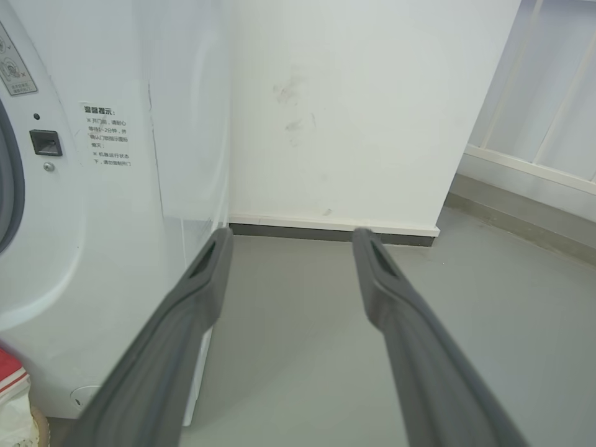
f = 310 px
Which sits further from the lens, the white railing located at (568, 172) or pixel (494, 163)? pixel (494, 163)
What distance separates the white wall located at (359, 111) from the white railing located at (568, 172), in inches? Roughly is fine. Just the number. 42
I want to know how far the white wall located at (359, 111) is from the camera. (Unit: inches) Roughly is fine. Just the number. 34
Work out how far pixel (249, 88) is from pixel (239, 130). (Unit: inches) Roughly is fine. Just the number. 5
